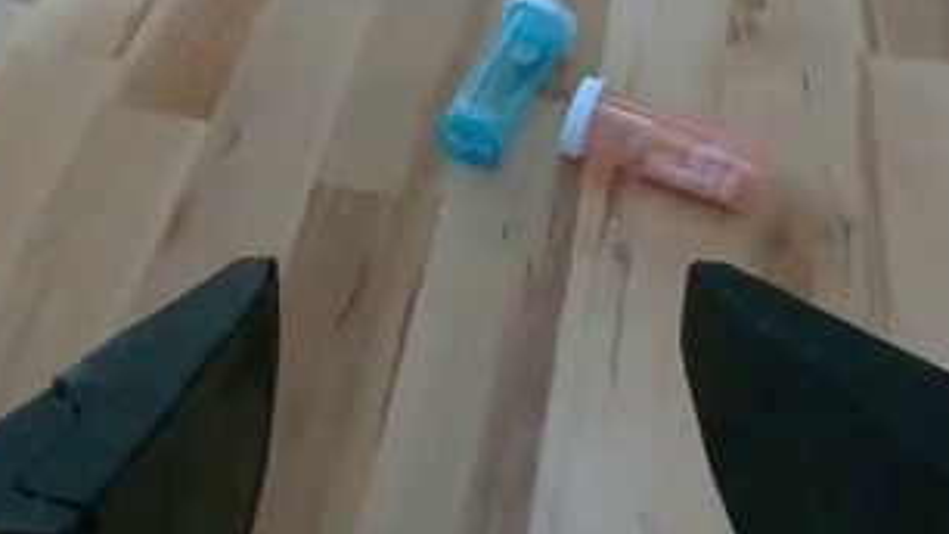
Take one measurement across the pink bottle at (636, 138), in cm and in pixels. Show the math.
Real span ~ 6.2 cm
Edge pixels: (568, 111), (752, 185)
Span in pixels = sqrt((752 - 568)**2 + (185 - 111)**2) = 198 px
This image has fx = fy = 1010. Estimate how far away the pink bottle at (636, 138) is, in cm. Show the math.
Depth = focal length * real span / span in pixels = 1010 * 6.2 / 198 = 31.6 cm
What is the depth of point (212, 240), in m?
0.326
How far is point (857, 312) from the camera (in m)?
0.296
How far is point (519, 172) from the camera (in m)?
0.335
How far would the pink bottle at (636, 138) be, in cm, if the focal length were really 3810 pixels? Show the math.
Depth = focal length * real span / span in pixels = 3810 * 6.2 / 198 = 119.3 cm
